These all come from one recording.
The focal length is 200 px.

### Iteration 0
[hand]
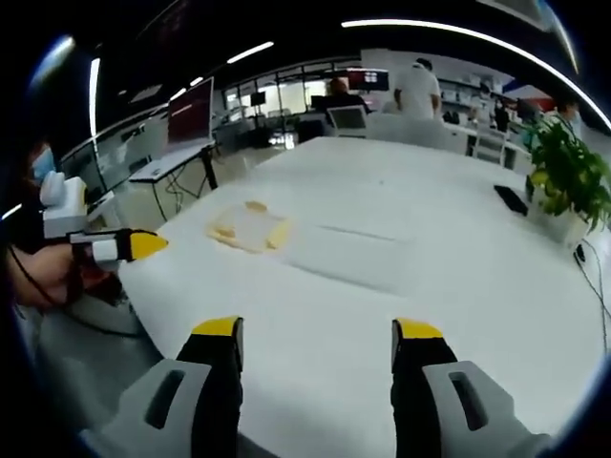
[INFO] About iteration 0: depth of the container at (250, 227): 399 mm.
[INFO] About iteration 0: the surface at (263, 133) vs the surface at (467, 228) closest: The surface at (467, 228).

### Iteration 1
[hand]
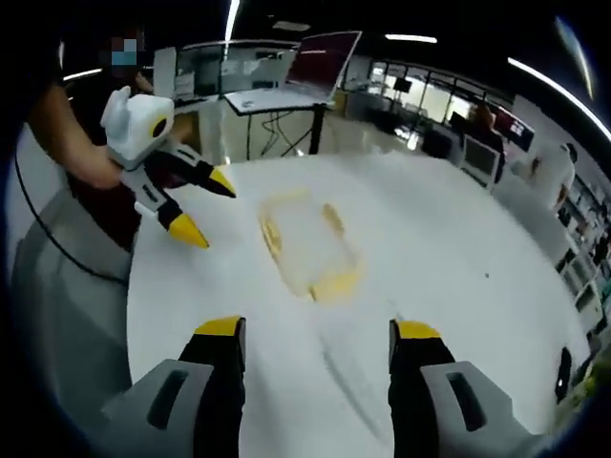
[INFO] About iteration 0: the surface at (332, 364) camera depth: 179 mm.
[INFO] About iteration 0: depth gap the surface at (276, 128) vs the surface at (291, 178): 4082 mm.

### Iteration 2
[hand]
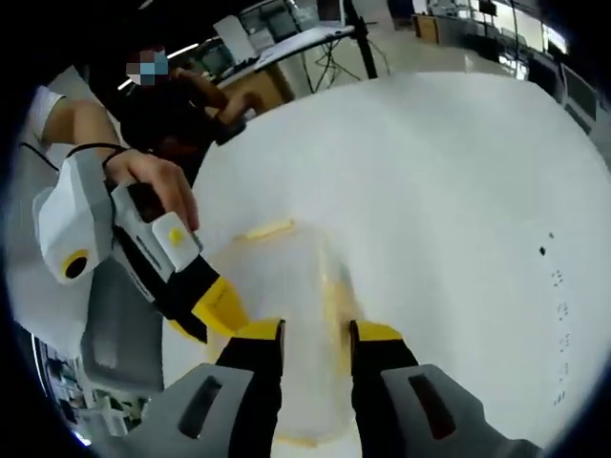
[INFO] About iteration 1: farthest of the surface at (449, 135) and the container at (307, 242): The surface at (449, 135).
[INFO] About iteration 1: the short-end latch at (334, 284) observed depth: 249 mm.
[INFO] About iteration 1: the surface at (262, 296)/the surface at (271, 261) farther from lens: The surface at (271, 261).
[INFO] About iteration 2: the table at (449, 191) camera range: 200 mm.
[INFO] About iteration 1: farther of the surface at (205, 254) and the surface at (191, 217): The surface at (191, 217).
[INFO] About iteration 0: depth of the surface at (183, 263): 327 mm.
